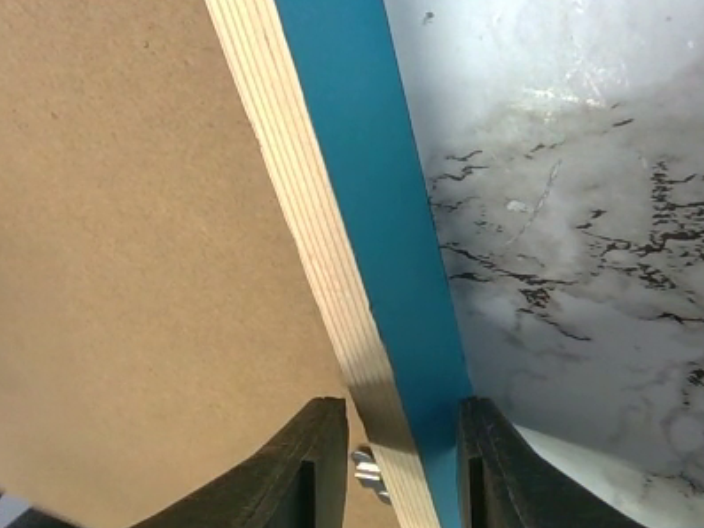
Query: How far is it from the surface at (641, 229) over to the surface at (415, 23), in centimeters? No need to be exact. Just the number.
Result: 5
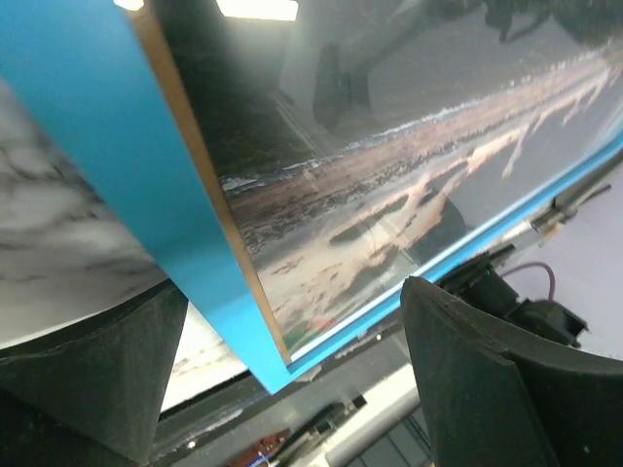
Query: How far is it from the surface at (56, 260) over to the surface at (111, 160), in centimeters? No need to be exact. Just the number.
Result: 4
